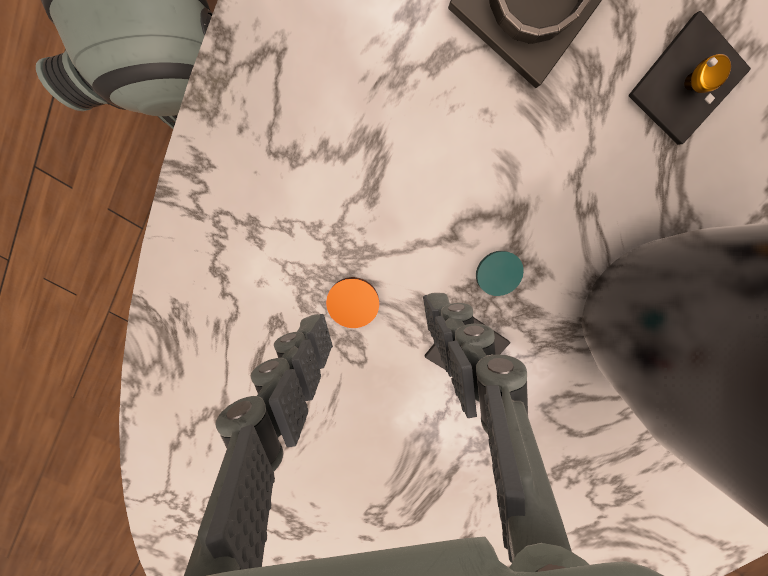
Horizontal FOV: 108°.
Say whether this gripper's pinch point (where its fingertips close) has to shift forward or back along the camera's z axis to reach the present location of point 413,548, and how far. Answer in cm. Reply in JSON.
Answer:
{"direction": "back", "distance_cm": 10.7}

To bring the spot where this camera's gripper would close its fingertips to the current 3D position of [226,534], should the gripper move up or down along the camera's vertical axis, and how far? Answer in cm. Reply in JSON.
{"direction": "down", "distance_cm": 2.6}

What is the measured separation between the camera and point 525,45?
0.321 m

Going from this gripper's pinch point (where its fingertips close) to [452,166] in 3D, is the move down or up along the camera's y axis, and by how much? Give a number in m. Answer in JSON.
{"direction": "up", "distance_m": 0.188}

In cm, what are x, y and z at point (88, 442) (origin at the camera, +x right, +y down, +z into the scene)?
(-158.0, 82.6, 148.3)

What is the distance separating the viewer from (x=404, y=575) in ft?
0.121

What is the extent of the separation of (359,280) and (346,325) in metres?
0.076

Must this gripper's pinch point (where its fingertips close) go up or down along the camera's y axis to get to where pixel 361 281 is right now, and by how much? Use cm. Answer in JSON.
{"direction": "up", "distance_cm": 3.5}

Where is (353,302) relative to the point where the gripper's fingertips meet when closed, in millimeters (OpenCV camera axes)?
(-42, -3, 271)

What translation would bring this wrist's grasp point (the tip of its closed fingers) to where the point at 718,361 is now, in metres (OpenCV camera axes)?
(0.289, 0.037, 0.089)

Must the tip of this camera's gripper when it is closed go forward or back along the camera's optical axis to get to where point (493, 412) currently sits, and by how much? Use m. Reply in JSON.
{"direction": "back", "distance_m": 0.075}

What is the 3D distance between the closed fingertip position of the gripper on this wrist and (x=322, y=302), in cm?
29.6

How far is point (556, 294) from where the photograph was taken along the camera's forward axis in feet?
1.409

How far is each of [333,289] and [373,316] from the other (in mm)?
73

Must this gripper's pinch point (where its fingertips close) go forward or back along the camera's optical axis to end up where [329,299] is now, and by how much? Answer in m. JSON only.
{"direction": "forward", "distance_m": 0.269}

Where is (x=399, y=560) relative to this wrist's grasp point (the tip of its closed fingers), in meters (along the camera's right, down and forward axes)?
(0.006, 0.013, -0.109)

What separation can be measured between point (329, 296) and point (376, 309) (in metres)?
0.073

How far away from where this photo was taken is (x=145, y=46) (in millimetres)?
464

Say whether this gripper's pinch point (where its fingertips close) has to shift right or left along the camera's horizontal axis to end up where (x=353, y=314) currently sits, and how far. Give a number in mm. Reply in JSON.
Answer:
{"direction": "left", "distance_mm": 43}

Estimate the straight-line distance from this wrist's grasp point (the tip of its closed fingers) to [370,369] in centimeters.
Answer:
33.9
